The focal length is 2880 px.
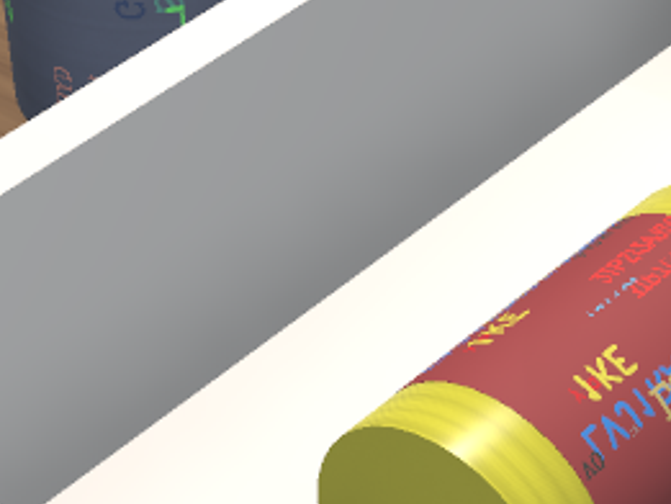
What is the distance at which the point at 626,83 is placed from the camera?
661mm

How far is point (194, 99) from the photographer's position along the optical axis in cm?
54.0

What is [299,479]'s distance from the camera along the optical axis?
0.55 metres

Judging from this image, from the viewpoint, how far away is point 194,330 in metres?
0.57

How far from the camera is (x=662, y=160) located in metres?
0.63

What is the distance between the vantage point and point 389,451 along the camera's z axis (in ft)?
1.59
